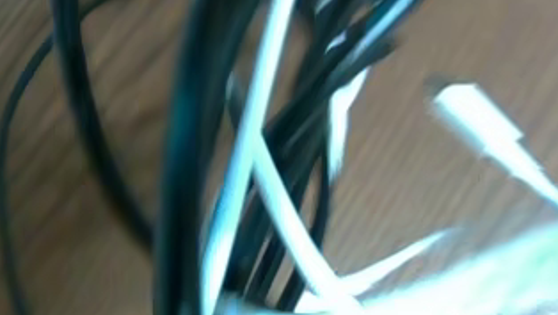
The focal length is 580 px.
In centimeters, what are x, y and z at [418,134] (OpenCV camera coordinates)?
(5.8, -1.0, 25.7)

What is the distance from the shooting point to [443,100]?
260 mm

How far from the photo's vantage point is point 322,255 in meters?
0.248

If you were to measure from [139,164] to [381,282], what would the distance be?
4.57 inches

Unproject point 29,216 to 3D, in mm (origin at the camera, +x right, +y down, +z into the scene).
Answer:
(-115, 27, 253)

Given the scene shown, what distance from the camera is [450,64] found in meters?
0.263

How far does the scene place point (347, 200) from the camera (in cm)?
25.2

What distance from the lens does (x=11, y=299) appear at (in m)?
0.246

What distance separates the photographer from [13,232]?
252 mm

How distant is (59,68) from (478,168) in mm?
194

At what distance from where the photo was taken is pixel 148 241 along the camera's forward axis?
25.0 cm

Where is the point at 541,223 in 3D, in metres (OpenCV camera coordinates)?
(0.105, 0.027, 0.250)

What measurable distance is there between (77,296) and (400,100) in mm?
166

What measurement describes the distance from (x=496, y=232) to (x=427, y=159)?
1.58 inches

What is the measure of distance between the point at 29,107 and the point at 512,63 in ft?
0.718

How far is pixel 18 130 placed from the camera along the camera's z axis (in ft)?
0.857

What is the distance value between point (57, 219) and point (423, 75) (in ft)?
0.575

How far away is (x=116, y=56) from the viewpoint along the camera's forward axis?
0.267 metres
